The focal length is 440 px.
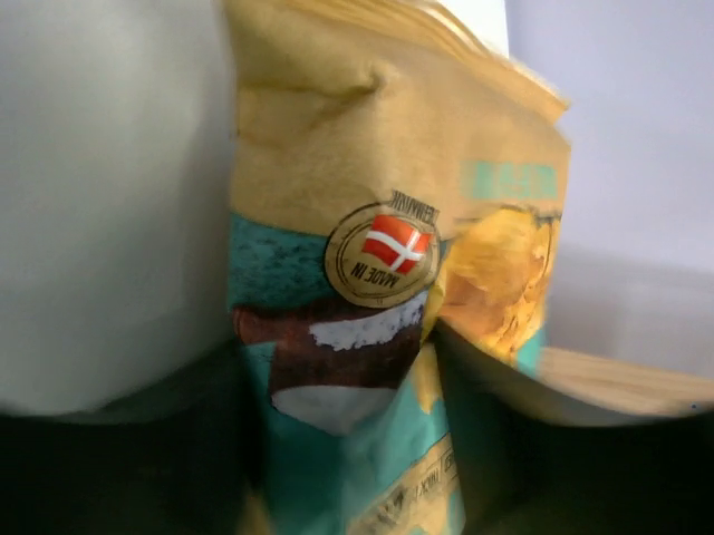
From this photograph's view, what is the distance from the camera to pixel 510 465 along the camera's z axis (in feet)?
0.233

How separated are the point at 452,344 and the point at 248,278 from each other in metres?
0.056

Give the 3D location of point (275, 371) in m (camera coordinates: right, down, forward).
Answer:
(-0.020, 0.024, 0.104)

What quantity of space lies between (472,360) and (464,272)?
0.146ft

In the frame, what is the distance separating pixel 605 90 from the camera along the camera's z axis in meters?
0.402

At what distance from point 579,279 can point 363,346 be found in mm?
609

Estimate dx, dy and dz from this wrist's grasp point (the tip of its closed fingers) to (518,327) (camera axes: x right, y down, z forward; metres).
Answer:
(0.065, 0.003, 0.023)

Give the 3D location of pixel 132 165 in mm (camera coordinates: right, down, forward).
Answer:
(-59, -28, 112)

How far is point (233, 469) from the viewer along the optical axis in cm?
9.8

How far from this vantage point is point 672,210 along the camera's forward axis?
472 mm

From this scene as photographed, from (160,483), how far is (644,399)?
1.882 feet

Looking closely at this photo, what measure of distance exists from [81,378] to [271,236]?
2.41 inches

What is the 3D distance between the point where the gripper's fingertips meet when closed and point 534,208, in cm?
8.1

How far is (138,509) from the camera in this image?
6.1 centimetres

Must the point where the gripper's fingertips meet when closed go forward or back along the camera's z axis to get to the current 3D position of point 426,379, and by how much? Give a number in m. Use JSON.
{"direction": "back", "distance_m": 0.027}

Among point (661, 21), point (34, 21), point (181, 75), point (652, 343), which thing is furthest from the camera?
point (652, 343)

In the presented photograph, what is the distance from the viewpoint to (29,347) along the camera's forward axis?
9.7 cm

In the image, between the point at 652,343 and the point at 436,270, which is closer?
the point at 436,270

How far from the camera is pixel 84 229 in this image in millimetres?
104

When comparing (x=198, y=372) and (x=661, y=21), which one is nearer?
(x=198, y=372)

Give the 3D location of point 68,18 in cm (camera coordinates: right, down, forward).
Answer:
(-6.4, -5.6, 9.5)

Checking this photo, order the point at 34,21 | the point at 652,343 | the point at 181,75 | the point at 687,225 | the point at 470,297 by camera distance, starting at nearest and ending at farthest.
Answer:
the point at 34,21, the point at 181,75, the point at 470,297, the point at 687,225, the point at 652,343

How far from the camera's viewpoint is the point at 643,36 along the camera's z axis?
355 mm

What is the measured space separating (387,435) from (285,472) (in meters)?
0.028

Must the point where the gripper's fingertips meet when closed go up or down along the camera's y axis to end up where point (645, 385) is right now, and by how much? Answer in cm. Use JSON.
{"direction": "down", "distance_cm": 11.7}

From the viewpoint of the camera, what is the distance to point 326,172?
3.75 inches

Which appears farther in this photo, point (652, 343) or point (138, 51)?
point (652, 343)
